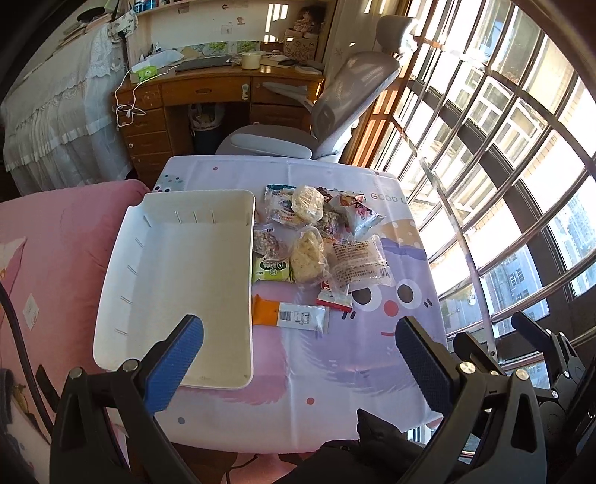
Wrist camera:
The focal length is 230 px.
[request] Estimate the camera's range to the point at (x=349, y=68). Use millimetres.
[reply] 688
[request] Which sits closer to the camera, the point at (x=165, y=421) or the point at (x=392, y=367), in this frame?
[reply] point at (x=165, y=421)
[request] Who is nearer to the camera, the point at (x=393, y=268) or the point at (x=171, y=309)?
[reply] point at (x=171, y=309)
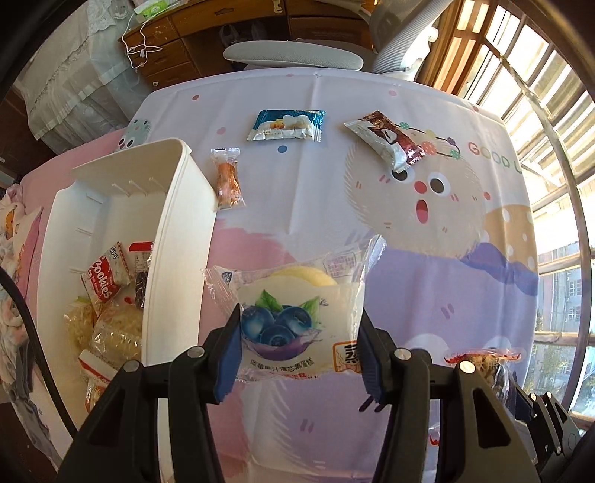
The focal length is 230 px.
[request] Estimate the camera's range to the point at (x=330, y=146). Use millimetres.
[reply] 226
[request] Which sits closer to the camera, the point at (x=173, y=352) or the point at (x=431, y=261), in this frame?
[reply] point at (x=173, y=352)
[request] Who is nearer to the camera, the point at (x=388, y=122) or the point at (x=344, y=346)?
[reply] point at (x=344, y=346)
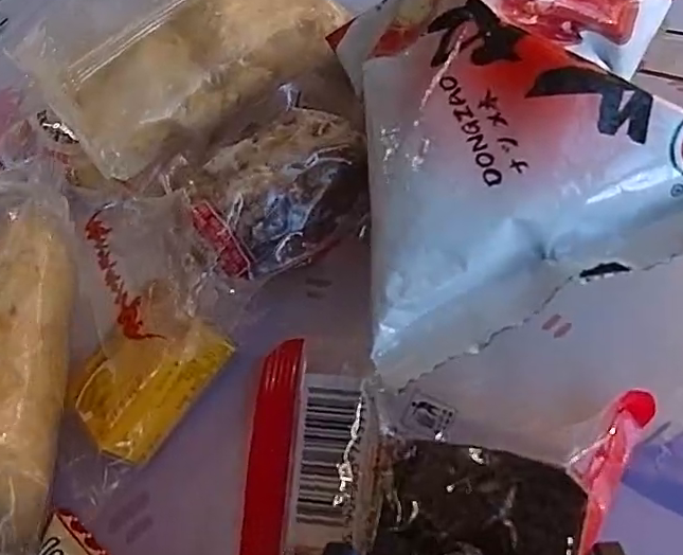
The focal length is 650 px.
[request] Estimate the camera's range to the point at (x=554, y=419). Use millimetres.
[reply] 133
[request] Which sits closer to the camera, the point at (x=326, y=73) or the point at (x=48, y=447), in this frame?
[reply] point at (x=48, y=447)
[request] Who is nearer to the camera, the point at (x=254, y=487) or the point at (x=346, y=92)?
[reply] point at (x=254, y=487)
